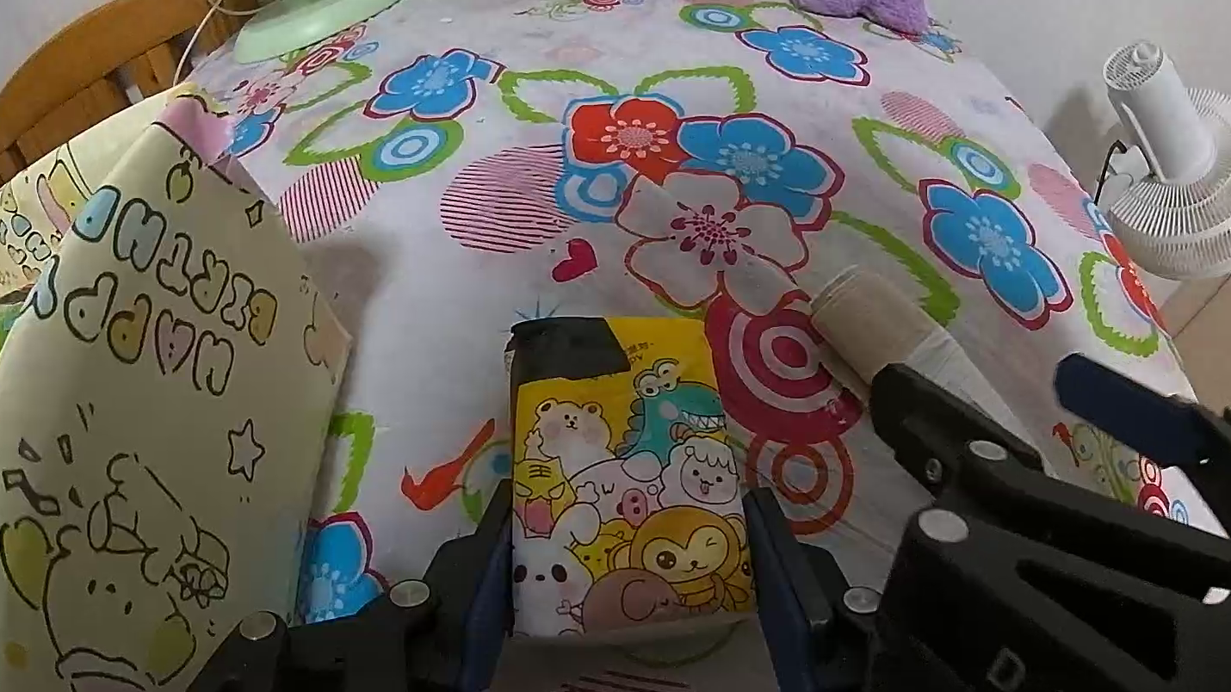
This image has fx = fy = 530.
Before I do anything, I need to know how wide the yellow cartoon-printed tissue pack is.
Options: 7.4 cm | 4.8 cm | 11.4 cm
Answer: 4.8 cm
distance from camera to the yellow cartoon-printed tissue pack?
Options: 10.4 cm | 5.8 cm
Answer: 10.4 cm
